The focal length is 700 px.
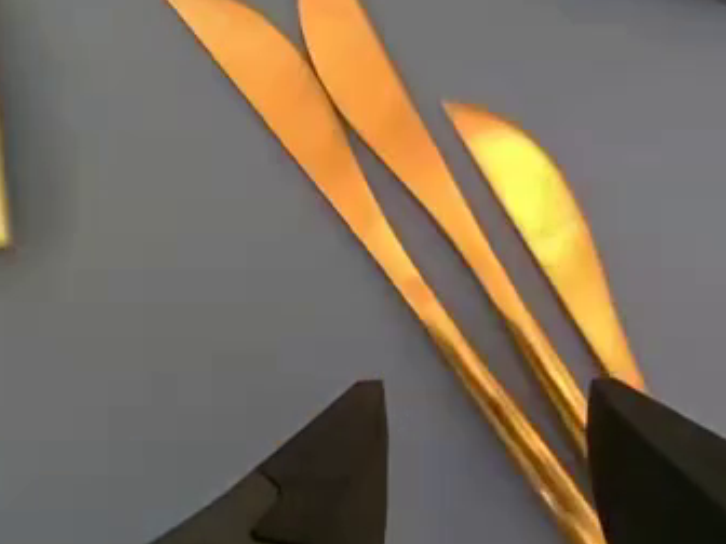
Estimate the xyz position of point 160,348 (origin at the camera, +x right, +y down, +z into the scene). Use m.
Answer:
(-0.040, 0.015, 0.144)

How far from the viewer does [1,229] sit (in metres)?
0.141

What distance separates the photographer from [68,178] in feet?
0.485

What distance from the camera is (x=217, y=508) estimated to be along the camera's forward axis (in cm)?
6.9

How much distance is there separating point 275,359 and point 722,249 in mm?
98

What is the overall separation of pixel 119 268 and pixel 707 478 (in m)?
0.115

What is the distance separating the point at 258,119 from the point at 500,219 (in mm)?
54

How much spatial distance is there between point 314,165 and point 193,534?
0.096m

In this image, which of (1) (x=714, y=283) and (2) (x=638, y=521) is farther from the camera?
(1) (x=714, y=283)

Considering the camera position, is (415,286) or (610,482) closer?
(610,482)

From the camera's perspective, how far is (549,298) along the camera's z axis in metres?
0.146

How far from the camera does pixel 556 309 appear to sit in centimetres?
14.5

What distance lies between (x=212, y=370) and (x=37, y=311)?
0.119 ft

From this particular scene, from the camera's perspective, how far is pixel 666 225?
0.487 feet

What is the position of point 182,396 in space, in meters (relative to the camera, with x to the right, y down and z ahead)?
(-0.035, 0.025, 0.142)

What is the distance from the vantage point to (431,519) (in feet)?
0.458

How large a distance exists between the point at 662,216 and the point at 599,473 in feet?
0.240

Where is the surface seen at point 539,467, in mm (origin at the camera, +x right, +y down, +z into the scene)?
(36, 40, 139)

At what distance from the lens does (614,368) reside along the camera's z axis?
0.470 ft

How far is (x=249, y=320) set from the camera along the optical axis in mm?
144
